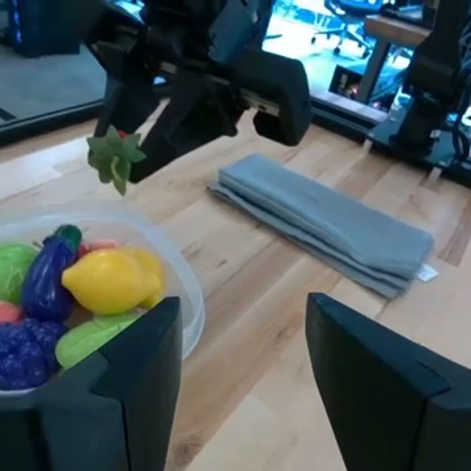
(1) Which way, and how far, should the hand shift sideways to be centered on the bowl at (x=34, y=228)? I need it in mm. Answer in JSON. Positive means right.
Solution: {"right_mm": -146}
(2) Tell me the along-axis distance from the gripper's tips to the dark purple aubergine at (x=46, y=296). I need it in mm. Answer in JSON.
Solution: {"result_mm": 147}
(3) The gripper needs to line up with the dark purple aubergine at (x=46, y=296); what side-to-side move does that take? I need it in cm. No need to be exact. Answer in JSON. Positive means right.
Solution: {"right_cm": -11}
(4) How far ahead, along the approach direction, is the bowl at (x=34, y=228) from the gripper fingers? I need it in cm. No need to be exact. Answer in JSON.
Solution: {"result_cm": 22}
